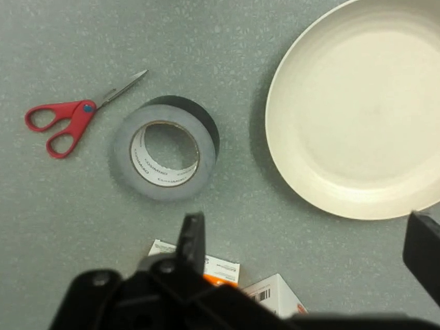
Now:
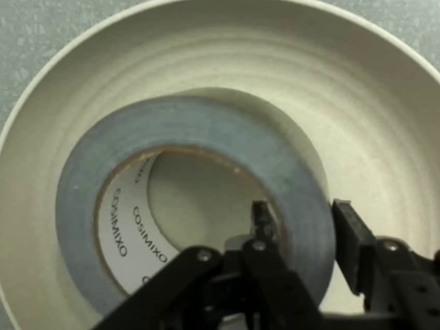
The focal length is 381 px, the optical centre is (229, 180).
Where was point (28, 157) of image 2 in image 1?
[280, 89]
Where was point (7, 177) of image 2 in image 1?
[272, 100]
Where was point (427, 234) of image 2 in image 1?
out of view
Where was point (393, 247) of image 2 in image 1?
on the gripper
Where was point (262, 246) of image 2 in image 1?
on the gripper
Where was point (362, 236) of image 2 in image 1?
on the gripper
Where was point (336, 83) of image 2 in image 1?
[419, 19]
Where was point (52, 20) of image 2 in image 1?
[273, 22]
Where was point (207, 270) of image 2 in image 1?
on the gripper
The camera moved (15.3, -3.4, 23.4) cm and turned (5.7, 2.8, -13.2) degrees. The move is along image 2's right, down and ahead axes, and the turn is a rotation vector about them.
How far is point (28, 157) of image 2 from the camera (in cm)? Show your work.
Match in image 1: (280, 89)
Lens distortion: small
With the camera's turn undone = (280, 89) rotated by (-5.7, -2.8, 13.2) degrees = (275, 140)
Shift in x = 275 - 28 = 247 px
Pixels from centre = 275 - 229 = 46 px
Depth = (focal length * move right - pixels from centre * move ahead) / shift = (381 * 15.3 - 46 * 23.4) / 247 = (5829.3 - 1076.4) / 247 = 4752.9 / 247 = 19.2 cm
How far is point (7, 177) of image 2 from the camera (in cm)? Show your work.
Match in image 1: (272, 100)
Lens distortion: small
With the camera's turn undone = (272, 100) rotated by (-5.7, -2.8, 13.2) degrees = (265, 148)
Shift in x = 265 - 7 = 258 px
Pixels from centre = 265 - 229 = 36 px
Depth = (focal length * move right - pixels from centre * move ahead) / shift = (381 * 15.3 - 36 * 23.4) / 258 = (5829.3 - 842.4) / 258 = 4986.9 / 258 = 19.3 cm
